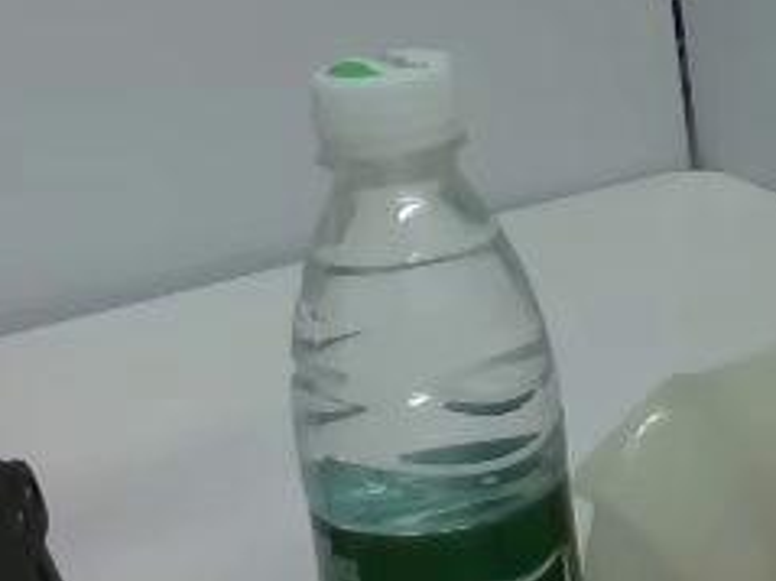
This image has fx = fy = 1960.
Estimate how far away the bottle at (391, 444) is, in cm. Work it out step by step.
True size ≈ 5.8 cm
Endpoints: (299, 456), (560, 424)
Size in the image = √((560 − 299)² + (456 − 424)²) = 263 px
Distance from the camera = focal length × true size ÷ size in the image = 1960 × 5.8 ÷ 263 = 43.2 cm
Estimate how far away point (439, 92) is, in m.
0.416
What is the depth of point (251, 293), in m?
0.869
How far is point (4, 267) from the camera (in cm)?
86.8
